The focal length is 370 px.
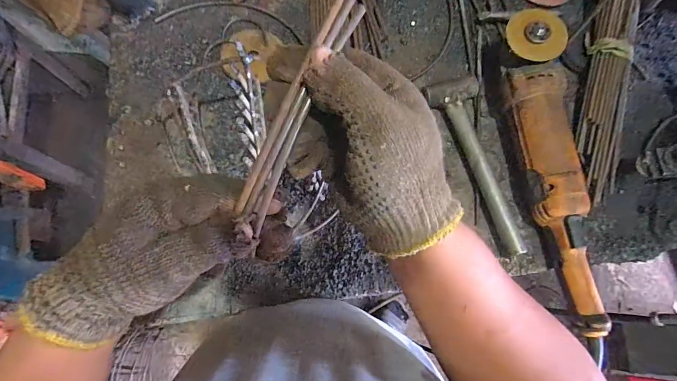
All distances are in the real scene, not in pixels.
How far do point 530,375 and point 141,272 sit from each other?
0.261 meters

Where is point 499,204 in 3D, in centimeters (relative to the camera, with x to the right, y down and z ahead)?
(19.4, 1.7, 43.5)

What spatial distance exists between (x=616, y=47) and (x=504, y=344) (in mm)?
436

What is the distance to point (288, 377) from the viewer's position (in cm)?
25.7

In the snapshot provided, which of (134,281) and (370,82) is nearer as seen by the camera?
(370,82)

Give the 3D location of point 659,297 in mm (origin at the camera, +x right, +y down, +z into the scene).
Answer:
(1104, 366, 1203)

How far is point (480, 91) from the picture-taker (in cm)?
51.5

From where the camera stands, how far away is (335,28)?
221mm

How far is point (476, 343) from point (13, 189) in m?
1.244

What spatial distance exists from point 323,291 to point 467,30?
417 millimetres

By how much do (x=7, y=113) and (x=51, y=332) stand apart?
3.804 feet

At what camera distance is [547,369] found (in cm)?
24.5

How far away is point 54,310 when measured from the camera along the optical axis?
9.03 inches

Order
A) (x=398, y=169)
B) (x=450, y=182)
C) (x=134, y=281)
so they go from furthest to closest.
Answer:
(x=450, y=182), (x=134, y=281), (x=398, y=169)

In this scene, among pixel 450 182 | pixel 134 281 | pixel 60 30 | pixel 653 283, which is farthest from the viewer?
pixel 653 283

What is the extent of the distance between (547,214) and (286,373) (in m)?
0.331

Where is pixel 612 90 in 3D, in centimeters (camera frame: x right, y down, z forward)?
(35.8, -12.9, 47.3)

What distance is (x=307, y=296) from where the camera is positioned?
427mm

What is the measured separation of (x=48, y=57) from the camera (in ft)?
4.259

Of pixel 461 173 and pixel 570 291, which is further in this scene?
pixel 461 173

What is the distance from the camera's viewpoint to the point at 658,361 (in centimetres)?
108.0

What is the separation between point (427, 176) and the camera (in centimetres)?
21.1

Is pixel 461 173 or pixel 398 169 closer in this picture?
pixel 398 169
